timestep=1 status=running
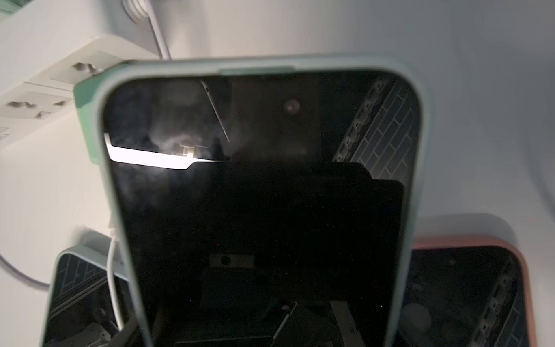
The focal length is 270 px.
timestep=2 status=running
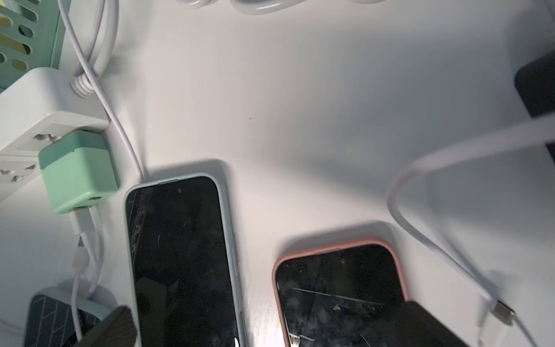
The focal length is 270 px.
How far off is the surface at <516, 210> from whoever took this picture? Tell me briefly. That's 6 in.
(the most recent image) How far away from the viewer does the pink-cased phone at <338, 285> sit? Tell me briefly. It's about 7 in away.
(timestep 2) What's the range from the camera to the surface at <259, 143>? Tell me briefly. I'd say 7 in.
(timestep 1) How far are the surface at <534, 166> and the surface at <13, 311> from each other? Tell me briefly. 14 in or so.
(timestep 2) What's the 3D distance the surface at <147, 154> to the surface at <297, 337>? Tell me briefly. It comes to 6 in.
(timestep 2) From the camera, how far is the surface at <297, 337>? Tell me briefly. I'd say 7 in.
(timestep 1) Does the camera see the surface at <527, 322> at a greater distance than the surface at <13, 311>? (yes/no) no
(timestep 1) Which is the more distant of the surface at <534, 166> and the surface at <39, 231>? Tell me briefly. Probably the surface at <39, 231>.
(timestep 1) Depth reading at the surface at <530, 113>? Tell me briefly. It's about 5 in away.
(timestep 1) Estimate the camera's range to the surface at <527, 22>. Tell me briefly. 5 in from the camera.
